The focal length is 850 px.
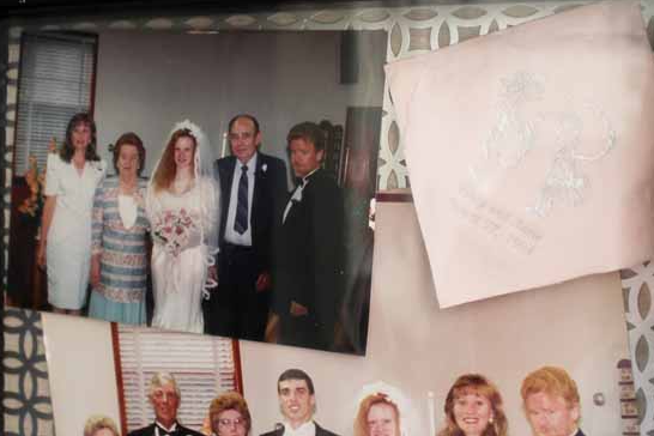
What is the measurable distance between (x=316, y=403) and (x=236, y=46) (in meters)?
0.19

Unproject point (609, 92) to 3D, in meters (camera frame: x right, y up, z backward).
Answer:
(0.13, 0.06, -0.37)

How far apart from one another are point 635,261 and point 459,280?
0.08 metres

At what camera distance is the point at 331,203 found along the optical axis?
42cm

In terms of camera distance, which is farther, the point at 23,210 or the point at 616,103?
the point at 23,210

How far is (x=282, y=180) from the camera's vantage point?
0.43m

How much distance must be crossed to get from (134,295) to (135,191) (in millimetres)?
57

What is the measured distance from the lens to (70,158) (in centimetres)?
47

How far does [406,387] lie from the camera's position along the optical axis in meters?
0.42

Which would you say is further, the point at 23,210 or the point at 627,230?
the point at 23,210

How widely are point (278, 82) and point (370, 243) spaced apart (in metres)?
0.09

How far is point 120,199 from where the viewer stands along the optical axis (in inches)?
18.2

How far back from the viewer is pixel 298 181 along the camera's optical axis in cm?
43

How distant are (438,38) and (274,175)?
0.11 meters

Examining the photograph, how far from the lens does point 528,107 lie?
39 centimetres

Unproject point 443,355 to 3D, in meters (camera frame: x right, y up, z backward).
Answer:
(0.06, -0.07, -0.41)

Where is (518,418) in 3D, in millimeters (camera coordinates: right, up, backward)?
(90, -95, -401)

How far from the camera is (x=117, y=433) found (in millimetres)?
478

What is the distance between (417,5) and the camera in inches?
15.9

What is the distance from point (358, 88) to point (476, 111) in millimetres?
59

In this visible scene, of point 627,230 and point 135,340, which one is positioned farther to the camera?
point 135,340
